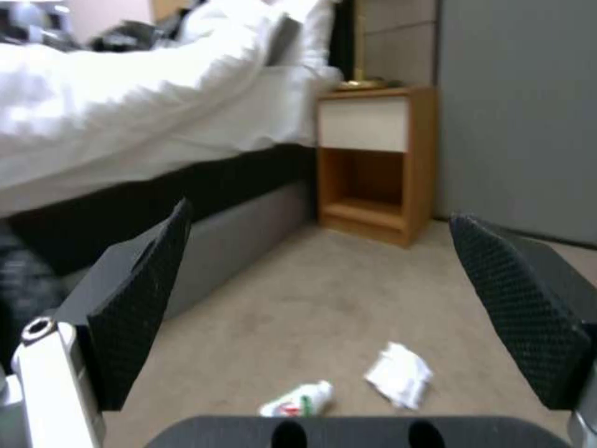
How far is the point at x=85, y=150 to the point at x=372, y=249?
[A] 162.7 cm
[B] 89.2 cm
B

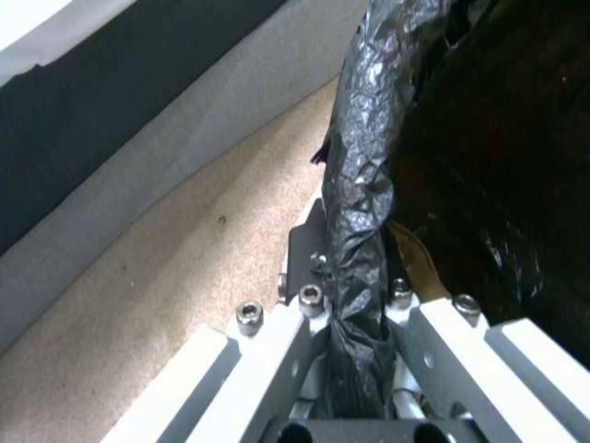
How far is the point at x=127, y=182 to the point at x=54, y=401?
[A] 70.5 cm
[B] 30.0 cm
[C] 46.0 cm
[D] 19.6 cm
B

